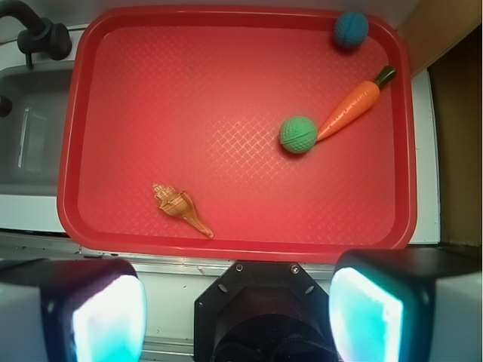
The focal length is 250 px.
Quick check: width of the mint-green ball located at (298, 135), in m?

0.041

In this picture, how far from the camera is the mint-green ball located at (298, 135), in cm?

27.3

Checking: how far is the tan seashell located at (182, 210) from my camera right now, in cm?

28.1

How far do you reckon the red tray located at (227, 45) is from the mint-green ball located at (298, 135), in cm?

15.0

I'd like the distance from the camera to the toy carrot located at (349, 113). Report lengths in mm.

283

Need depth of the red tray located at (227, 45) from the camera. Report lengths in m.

0.311

